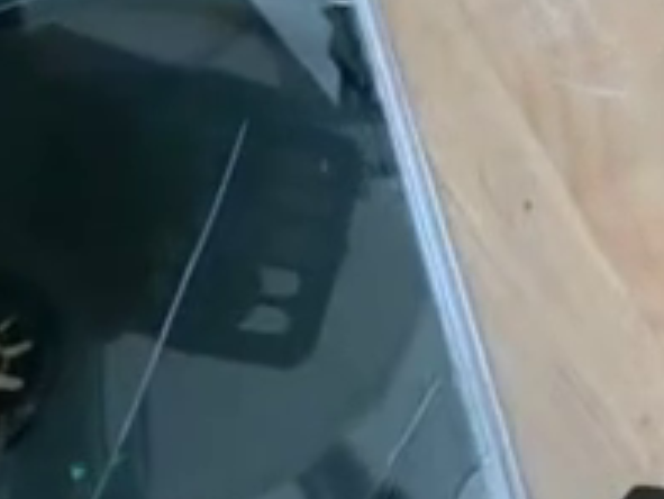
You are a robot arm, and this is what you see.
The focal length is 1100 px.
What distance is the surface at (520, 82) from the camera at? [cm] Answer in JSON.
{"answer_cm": 12.8}
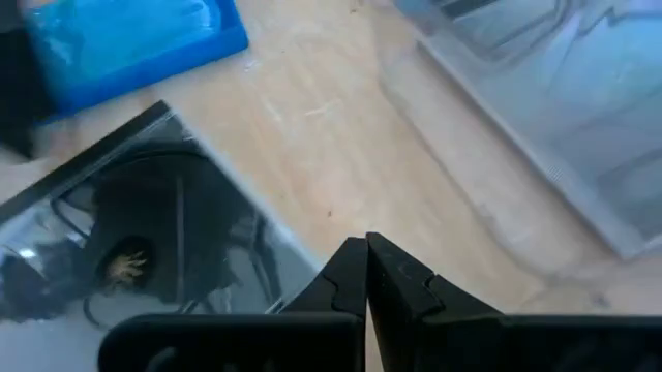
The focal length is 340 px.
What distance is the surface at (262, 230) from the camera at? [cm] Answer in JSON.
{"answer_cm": 15.0}
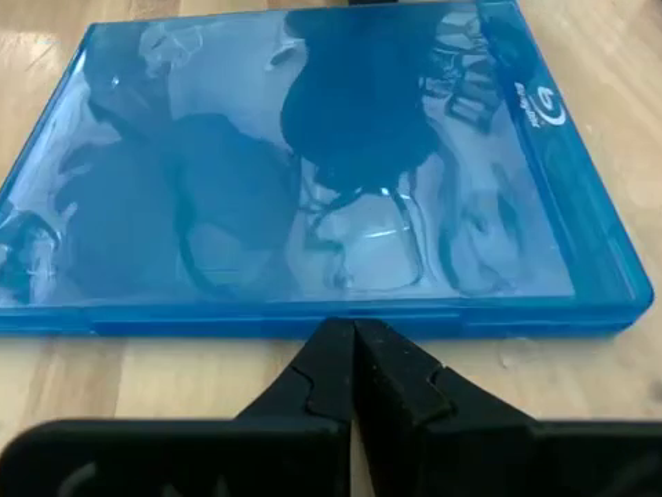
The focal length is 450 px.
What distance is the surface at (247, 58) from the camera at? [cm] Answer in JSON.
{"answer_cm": 16.8}
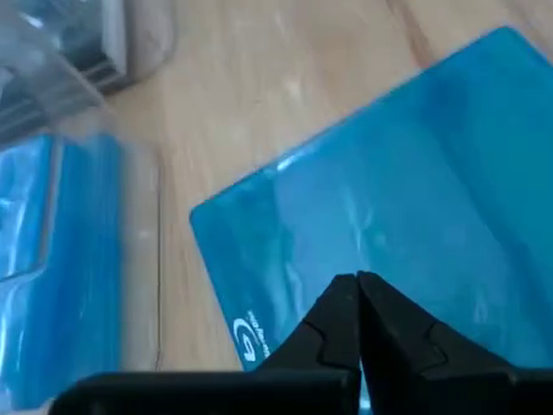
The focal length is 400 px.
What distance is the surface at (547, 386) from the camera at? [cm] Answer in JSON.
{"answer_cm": 3.3}
